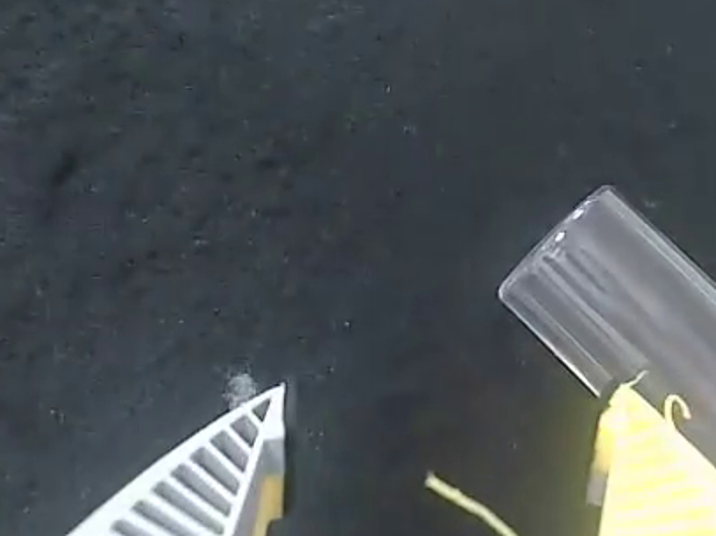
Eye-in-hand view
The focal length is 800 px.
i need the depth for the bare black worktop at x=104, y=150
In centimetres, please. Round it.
22 centimetres

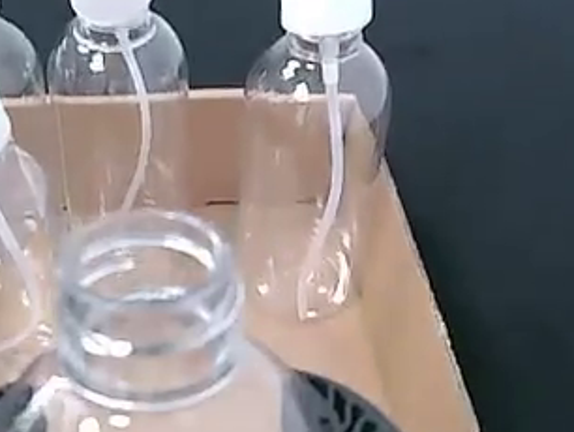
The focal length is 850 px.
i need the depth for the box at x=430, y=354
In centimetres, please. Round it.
23 centimetres

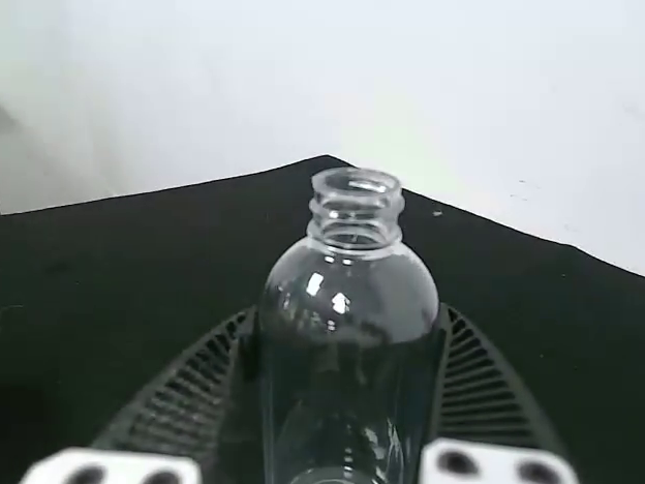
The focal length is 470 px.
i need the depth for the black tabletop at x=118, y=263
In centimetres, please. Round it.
29 centimetres

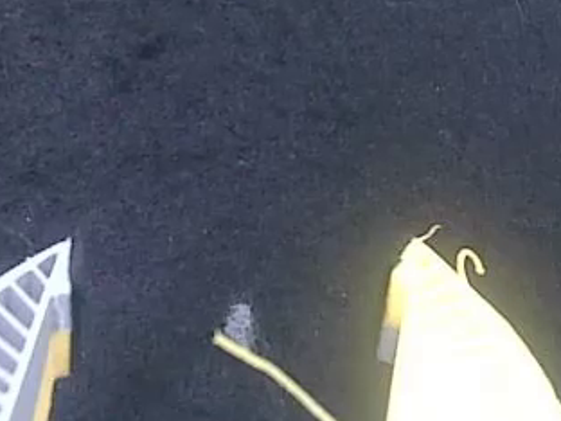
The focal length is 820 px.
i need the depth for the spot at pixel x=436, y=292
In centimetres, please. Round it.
13 centimetres

